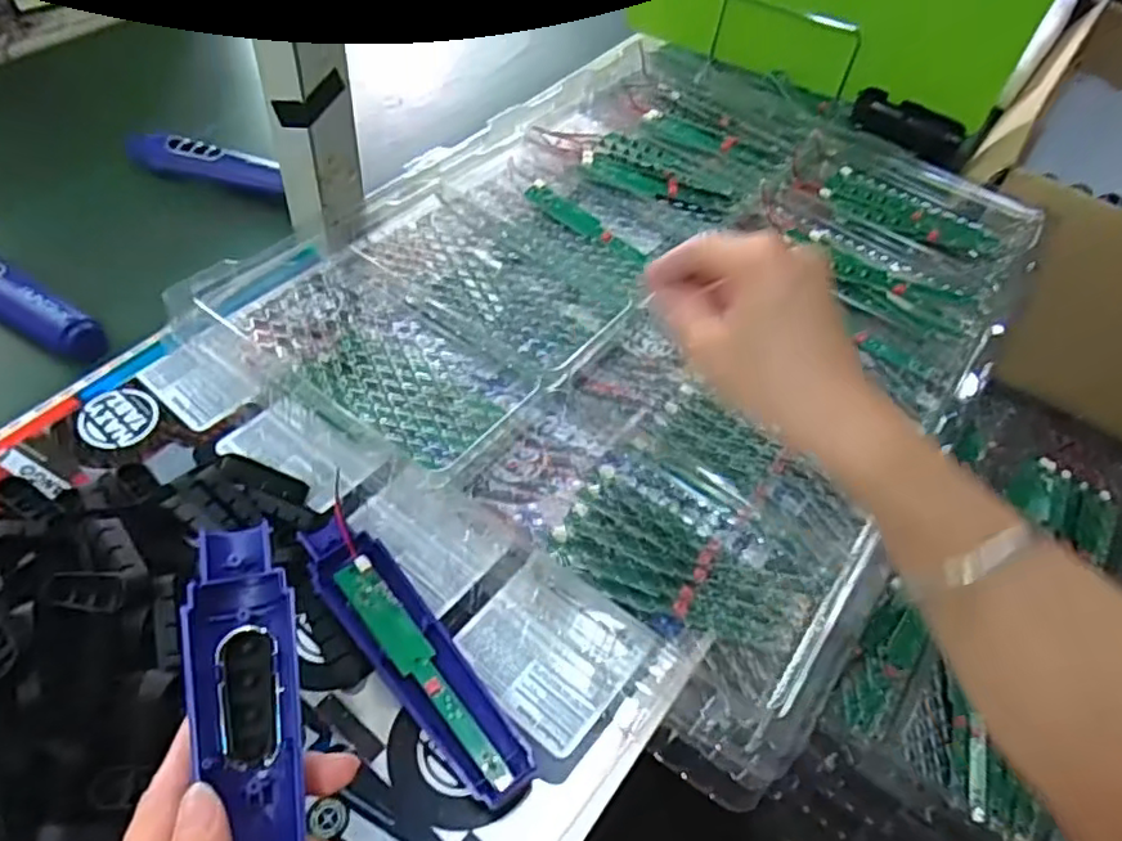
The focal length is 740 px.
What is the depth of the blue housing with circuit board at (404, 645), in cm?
37.3
